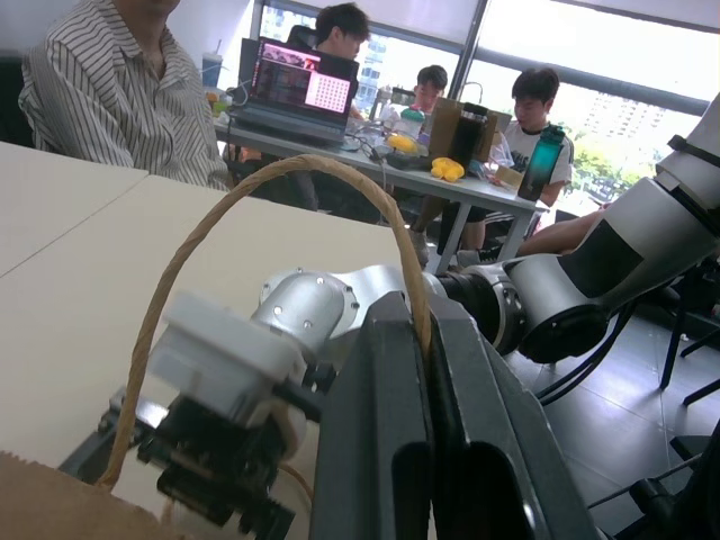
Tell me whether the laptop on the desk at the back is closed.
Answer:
No, it's open.
Say which is nearer to the lens: the spot at 441,358 or the tan loop handle seen at 206,226.
Answer:
The spot at 441,358
Report the depth value at the spot at 93,51. Use cm. Round it.
Answer:
81 centimetres
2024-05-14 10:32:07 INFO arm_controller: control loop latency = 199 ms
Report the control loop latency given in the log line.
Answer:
The control loop latency is 199 ms.
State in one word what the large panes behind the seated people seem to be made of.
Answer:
Glass
What's the depth to the spot at 285,402 (cm)? Round it.
Answer:
18 centimetres
Along the viewing direction, how far away is the spot at 347,177 (cm)? Round it.
Answer:
9 centimetres
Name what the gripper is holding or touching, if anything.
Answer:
A tan twisted cord handle
